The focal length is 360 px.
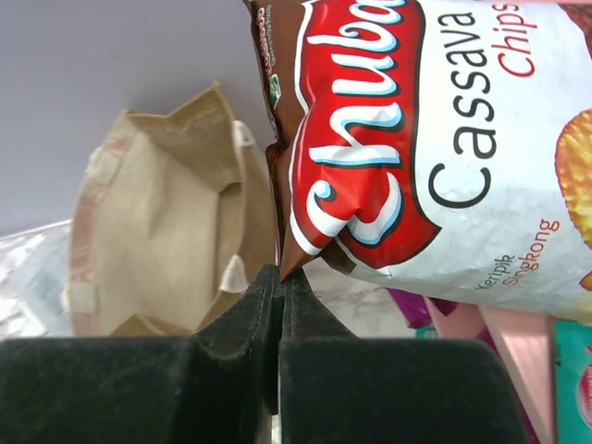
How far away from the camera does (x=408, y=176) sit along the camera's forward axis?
0.388 feet

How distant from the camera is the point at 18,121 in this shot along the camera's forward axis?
47.0 centimetres

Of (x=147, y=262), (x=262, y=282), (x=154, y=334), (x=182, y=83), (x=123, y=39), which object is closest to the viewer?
(x=262, y=282)

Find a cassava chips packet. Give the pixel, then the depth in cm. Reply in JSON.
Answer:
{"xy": [416, 139], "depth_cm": 11.8}

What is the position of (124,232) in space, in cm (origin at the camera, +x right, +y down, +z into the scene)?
(-23.5, 1.2, 48.7)

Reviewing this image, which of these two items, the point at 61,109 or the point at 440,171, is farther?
the point at 61,109

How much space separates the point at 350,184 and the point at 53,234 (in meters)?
0.788

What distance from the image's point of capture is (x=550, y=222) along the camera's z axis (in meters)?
0.120

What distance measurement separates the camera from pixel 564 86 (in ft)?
0.411

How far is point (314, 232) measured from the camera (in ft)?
0.373

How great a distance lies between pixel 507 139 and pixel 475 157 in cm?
1.3

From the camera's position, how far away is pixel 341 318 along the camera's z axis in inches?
21.84

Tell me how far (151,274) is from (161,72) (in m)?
0.270

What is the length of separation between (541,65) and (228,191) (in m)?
0.584

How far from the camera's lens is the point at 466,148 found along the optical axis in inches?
4.65

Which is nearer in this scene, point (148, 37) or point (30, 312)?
point (148, 37)

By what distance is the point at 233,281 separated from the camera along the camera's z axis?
342mm

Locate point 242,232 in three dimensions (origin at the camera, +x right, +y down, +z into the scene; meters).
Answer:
(-0.055, 0.009, 0.361)
